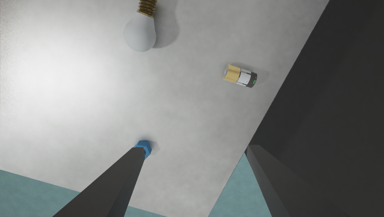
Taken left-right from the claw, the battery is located 75 mm right.
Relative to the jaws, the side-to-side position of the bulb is 74 mm left.
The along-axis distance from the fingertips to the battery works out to 203 mm.
